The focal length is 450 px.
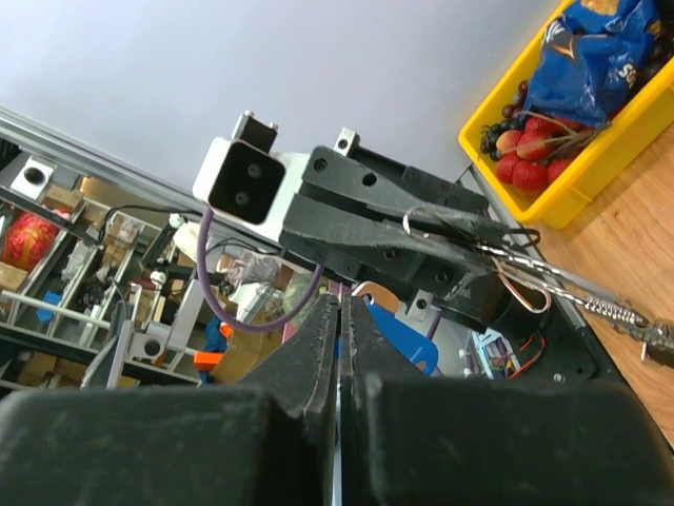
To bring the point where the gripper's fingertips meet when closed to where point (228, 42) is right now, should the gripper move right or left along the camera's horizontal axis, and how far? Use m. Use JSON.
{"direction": "left", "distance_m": 0.140}

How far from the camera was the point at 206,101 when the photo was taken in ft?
2.119

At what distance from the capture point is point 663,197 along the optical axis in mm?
428

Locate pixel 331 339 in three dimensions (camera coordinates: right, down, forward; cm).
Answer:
(-0.1, 2.0, 10.3)

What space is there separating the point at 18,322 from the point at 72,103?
419.4 cm

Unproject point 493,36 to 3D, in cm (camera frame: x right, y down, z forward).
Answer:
(21.6, -29.9, 61.7)

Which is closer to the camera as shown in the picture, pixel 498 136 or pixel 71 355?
pixel 498 136

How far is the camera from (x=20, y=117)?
639mm

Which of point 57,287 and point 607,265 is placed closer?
point 607,265

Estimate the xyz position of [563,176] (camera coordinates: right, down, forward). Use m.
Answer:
(0.236, -0.079, 0.465)

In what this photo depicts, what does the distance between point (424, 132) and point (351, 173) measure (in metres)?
0.505

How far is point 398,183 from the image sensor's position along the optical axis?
0.808 ft

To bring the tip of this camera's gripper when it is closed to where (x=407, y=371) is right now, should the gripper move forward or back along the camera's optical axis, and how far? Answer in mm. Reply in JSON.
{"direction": "back", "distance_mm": 67}

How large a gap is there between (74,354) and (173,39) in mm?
4178

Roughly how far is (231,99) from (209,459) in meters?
0.673

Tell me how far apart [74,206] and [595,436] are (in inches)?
186.37

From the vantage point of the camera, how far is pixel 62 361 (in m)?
4.156

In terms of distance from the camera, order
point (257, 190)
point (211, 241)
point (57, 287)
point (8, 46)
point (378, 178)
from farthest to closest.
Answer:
point (57, 287), point (211, 241), point (8, 46), point (257, 190), point (378, 178)

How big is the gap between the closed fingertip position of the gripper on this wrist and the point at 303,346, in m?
0.050

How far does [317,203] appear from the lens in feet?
0.788

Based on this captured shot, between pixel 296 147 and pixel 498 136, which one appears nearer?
pixel 498 136

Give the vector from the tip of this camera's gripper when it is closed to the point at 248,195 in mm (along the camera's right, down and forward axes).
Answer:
(-46, -50, 112)

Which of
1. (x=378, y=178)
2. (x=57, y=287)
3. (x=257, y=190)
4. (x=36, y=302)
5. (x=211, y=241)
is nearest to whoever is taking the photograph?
(x=378, y=178)

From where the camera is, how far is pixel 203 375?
3.101 m

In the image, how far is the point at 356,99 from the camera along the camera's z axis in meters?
0.660

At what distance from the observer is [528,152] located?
509 millimetres

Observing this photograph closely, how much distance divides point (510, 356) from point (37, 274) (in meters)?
4.483
